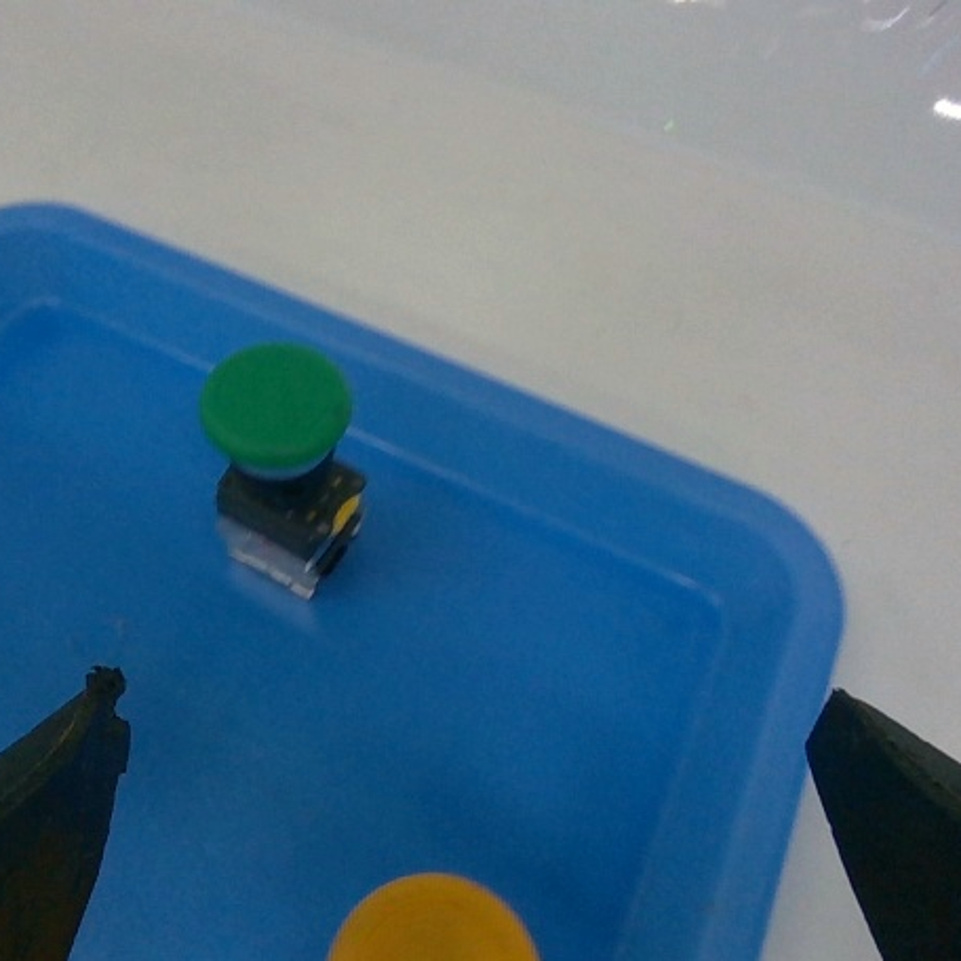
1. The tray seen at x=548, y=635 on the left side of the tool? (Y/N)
N
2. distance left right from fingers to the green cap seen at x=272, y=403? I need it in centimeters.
left: 4.0 cm
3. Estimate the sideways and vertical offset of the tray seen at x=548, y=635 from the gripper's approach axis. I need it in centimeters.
right: 3.9 cm; down: 9.4 cm
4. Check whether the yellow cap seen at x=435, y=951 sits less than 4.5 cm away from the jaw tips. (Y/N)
N
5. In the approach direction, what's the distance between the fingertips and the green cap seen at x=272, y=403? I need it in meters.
0.124 m
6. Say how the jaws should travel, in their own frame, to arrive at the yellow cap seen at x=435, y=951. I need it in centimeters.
left: 0.1 cm; down: 7.0 cm; forward: 1.4 cm
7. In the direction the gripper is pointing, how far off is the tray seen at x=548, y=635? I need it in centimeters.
13.7 cm
